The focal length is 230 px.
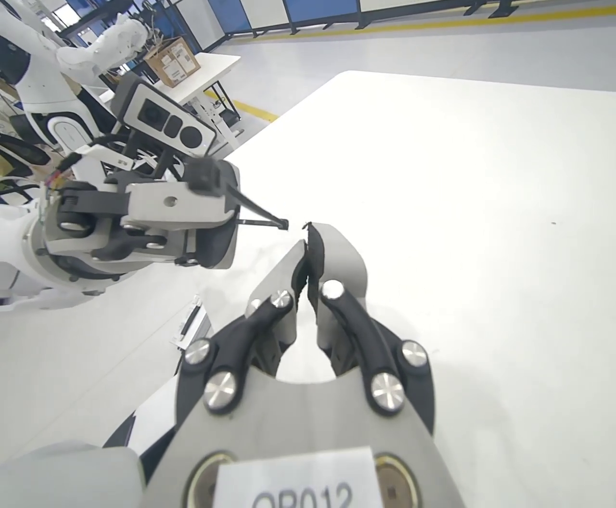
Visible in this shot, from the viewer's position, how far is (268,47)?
3.386 metres

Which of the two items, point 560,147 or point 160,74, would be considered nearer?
point 560,147

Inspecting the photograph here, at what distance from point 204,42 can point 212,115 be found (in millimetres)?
4308

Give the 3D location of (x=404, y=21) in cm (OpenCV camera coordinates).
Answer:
(96.7, -224.7, 219.6)

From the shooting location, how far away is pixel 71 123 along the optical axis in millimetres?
1143

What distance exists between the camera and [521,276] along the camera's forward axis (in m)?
0.206

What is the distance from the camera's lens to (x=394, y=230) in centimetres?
27.9

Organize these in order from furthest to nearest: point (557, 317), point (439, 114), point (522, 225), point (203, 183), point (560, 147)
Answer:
point (439, 114) > point (560, 147) > point (522, 225) > point (557, 317) > point (203, 183)

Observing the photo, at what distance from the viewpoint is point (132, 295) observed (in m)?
1.449

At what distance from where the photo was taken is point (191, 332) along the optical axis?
1.028m

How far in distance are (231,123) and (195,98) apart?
101.2cm

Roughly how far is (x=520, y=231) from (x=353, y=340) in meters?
0.261

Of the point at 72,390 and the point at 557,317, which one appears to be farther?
the point at 72,390

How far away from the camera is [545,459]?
0.144 metres

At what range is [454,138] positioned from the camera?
1.069ft

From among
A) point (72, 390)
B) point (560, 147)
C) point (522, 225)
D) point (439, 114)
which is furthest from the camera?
point (72, 390)

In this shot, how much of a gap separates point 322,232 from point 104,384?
1716 millimetres

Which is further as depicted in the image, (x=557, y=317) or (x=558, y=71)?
(x=558, y=71)

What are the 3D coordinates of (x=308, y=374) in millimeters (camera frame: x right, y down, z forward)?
(0, 136, 223)

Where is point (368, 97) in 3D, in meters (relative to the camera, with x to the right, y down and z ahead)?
(0.129, -0.316, 0.472)

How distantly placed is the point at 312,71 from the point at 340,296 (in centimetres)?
298.3

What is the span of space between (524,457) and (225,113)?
2908mm

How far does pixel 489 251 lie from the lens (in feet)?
0.746
